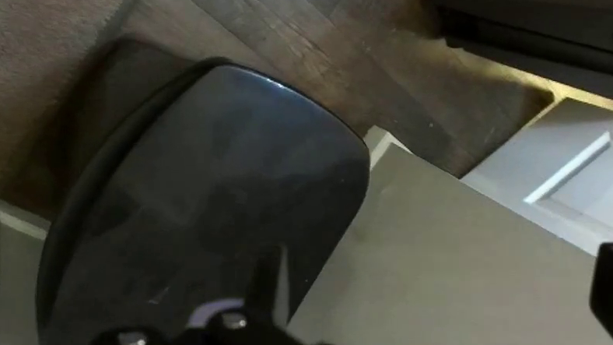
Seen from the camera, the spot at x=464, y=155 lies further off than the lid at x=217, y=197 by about eighty-one centimetres.
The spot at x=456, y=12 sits one hundred fourteen centimetres from the camera.
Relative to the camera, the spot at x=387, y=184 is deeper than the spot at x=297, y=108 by fifty-two centimetres.
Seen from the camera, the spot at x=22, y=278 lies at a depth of eighty-eight centimetres.
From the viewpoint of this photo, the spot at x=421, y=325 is ninety centimetres away.
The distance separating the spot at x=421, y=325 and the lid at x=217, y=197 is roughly forty-eight centimetres.
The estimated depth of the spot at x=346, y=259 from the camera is one hundred six centimetres.
